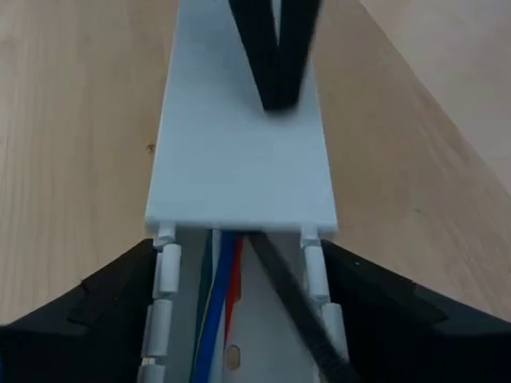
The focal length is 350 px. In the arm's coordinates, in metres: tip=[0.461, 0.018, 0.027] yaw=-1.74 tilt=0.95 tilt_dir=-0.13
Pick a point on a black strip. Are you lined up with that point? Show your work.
Black strip: pixel (292, 303)
Going straight down, the gripper lands at: (240, 254)
Offset right in the picture ≈ 0.013 m
Offset up in the picture ≈ -0.020 m
Picture right, in the arm's axes = (cos(yaw), sin(yaw)) = (cos(-1.74), sin(-1.74)) = (-0.168, -0.986)
Picture up, in the arm's axes = (-sin(yaw), cos(yaw)) = (0.986, -0.168)
Move = offset right × picture right + offset up × picture up = 0.013 × (-0.168, -0.986) + (-0.020) × (0.986, -0.168) = (-0.022, -0.009) m
Goal = tip + move = (0.461, 0.018) + (-0.022, -0.009) = (0.439, 0.009) m
Distance to move = √((-0.022)² + (-0.009)²) = 0.024 m
Lined up (within 0.02 m)? 0.024 ≥ 0.02, so no
